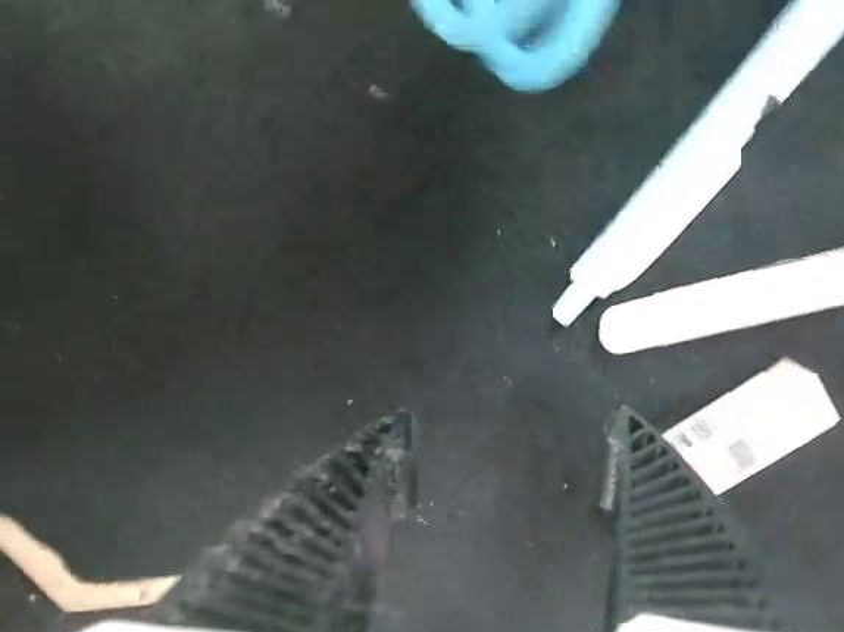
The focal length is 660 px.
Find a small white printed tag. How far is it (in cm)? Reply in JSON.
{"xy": [750, 426], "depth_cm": 17.5}
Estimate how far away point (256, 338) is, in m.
0.176
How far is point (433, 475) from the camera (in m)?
0.189
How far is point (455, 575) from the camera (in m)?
0.197
